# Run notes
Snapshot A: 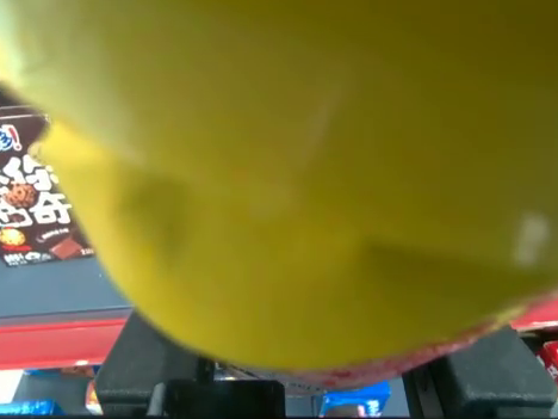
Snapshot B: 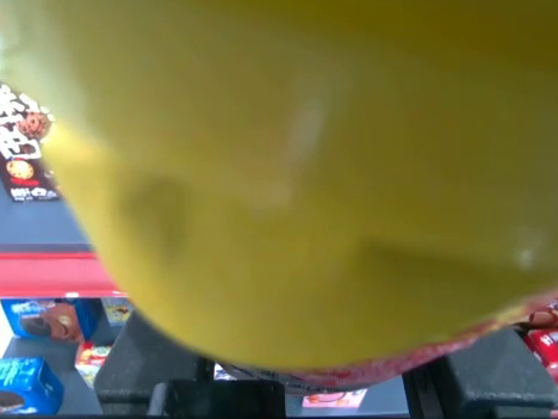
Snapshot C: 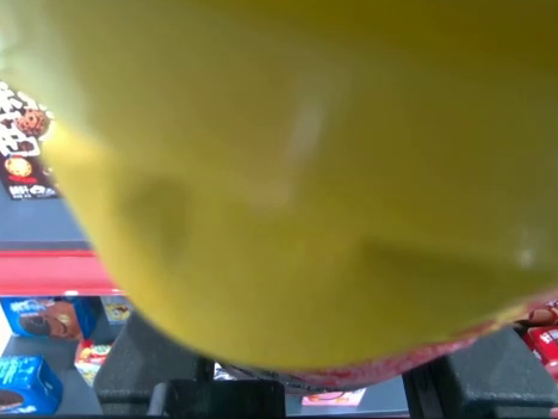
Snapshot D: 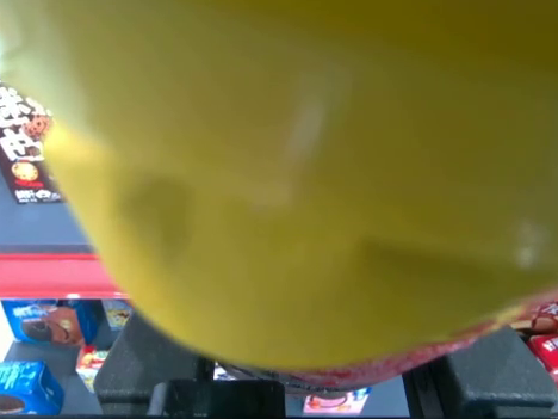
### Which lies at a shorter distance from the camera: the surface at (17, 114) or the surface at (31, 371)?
The surface at (17, 114).

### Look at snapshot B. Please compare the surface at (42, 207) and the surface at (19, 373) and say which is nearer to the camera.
The surface at (42, 207).

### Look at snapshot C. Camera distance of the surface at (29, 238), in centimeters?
32.5 cm.

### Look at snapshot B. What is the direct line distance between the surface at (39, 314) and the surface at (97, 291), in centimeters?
35.0 cm.

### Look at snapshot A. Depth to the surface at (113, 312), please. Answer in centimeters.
32.0 cm.

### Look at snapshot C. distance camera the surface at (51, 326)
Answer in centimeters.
60.2 cm.

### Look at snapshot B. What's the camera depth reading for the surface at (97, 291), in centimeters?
32.2 cm.

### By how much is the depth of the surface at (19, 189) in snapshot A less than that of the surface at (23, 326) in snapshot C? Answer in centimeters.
31.1 cm.

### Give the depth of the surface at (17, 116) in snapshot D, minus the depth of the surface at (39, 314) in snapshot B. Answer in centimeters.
-27.6 cm.

